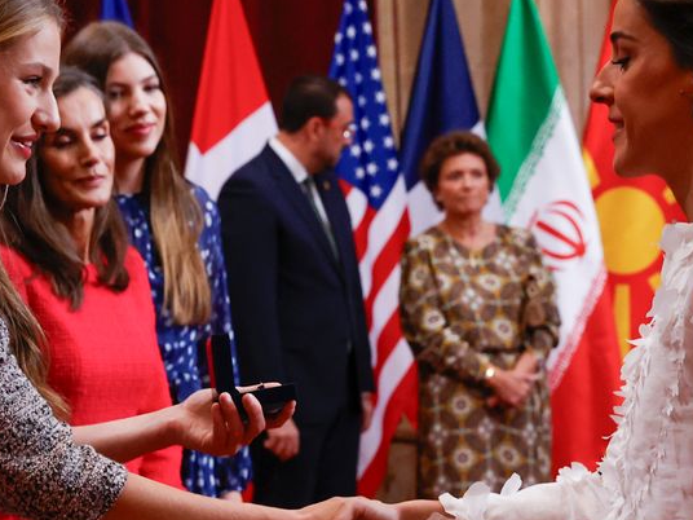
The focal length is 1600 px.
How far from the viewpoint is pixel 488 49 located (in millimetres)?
6381

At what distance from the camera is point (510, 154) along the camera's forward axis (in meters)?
5.66

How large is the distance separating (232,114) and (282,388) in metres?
3.46

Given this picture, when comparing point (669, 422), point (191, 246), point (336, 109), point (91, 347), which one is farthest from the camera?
point (336, 109)

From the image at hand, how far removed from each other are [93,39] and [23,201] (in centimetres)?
92

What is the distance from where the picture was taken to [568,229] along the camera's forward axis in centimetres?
551

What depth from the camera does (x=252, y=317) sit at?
4.83 meters

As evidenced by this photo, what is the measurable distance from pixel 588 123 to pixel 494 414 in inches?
46.4

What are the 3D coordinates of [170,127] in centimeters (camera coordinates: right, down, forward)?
(-41, -31, 368)

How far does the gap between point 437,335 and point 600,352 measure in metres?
0.70

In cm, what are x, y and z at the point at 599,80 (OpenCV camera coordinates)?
(33, -23, 209)

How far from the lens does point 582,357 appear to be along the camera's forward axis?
5.57 metres

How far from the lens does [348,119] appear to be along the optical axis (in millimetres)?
5174

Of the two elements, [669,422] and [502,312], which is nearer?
[669,422]

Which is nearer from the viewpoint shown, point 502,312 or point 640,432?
point 640,432

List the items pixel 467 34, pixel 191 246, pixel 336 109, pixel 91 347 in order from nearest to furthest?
pixel 91 347 < pixel 191 246 < pixel 336 109 < pixel 467 34

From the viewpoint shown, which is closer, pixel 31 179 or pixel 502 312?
pixel 31 179

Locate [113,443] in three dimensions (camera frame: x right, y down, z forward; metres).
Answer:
(-0.32, 0.25, 2.20)

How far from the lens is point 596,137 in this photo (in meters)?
5.69

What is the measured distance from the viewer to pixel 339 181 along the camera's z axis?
552 cm

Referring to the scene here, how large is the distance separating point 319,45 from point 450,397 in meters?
1.65

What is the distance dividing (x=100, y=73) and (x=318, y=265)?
1485 millimetres

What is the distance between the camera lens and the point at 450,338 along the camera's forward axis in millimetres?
5154
